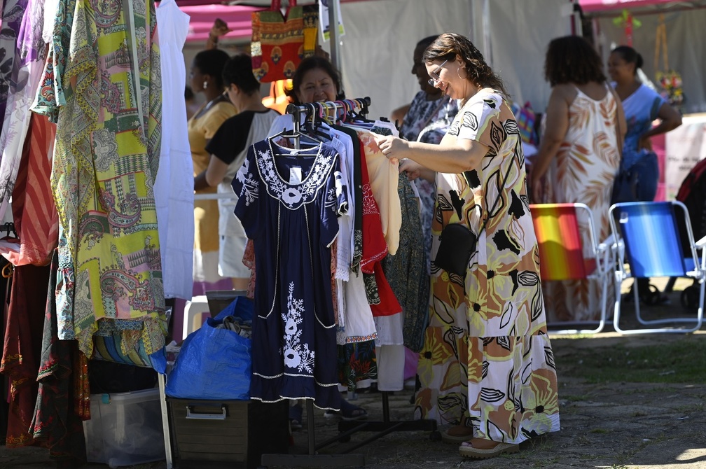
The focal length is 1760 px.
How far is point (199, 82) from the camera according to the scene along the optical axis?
1254cm

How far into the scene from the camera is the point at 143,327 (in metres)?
7.42

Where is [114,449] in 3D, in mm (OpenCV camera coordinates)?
(-1075, 968, 7953)

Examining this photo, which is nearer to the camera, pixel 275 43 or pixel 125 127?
pixel 125 127

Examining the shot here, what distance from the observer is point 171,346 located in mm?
8883

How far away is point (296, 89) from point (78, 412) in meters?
2.44

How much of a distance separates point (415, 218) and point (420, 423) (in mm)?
969

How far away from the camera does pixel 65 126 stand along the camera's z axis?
7223mm

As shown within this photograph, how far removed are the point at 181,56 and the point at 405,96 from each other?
229 inches

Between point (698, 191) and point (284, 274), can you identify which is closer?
point (284, 274)

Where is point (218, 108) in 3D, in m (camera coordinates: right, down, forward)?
(-0.92, -0.86, 12.08)

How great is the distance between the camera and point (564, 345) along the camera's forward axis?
41.6ft

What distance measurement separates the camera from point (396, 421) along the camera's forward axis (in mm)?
8414

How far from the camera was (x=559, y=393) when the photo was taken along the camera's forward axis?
395 inches

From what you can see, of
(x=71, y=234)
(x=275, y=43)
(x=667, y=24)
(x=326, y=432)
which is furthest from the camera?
(x=667, y=24)

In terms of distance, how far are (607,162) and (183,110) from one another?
577 centimetres

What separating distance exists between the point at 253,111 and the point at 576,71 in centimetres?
309

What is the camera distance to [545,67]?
44.0 ft

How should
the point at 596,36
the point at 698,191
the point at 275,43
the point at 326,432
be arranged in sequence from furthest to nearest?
1. the point at 596,36
2. the point at 698,191
3. the point at 275,43
4. the point at 326,432

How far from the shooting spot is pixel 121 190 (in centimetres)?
734

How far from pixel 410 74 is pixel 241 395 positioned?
6.84 meters

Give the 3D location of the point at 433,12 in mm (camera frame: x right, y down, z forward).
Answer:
(628, -1735, 13805)

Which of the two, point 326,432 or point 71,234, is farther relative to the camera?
point 326,432
